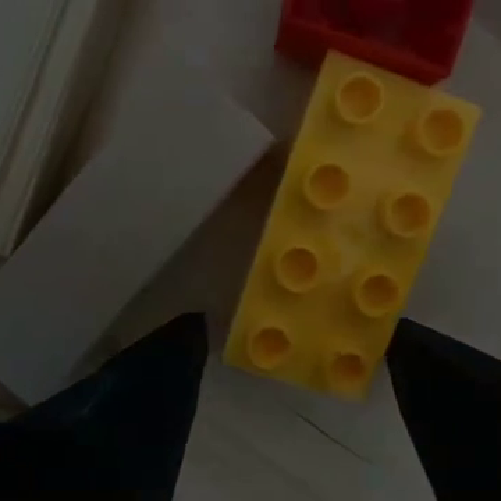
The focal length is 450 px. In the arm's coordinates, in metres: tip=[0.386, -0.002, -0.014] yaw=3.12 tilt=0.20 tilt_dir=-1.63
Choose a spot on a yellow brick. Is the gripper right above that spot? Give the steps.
Yellow brick: at (380, 148)
Spot straight below the gripper: (299, 330)
Error right in the image ≈ 0.010 m
Error up in the image ≈ 0.041 m
Image right, in the arm's axes = (cos(yaw), sin(yaw)) = (cos(3.12), sin(3.12)) = (-1.000, 0.022)
Image up, in the arm's axes = (-sin(yaw), cos(yaw)) = (-0.022, -1.000)
Move = error right × image right + error up × image up = 0.010 × (-1.000, 0.022) + 0.041 × (-0.022, -1.000) = (-0.011, -0.041) m
Target = tip + move = (0.386, -0.002) + (-0.011, -0.041) = (0.375, -0.043) m
Length of the move = √((-0.011)² + (-0.041)²) = 0.042 m
Lined up (within 0.02 m)? 0.042 ≥ 0.02, so no
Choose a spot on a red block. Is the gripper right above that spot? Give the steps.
Red block: at (398, 34)
Spot straight below the gripper: (299, 330)
Error right in the image ≈ 0.015 m
Error up in the image ≈ 0.061 m
Image right, in the arm's axes = (cos(yaw), sin(yaw)) = (cos(3.12), sin(3.12)) = (-1.000, 0.022)
Image up, in the arm's axes = (-sin(yaw), cos(yaw)) = (-0.022, -1.000)
Move = error right × image right + error up × image up = 0.015 × (-1.000, 0.022) + 0.061 × (-0.022, -1.000) = (-0.016, -0.061) m
Target = tip + move = (0.386, -0.002) + (-0.016, -0.061) = (0.370, -0.063) m
Length of the move = √((-0.016)² + (-0.061)²) = 0.063 m
Lined up (within 0.02 m)? 0.063 ≥ 0.02, so no
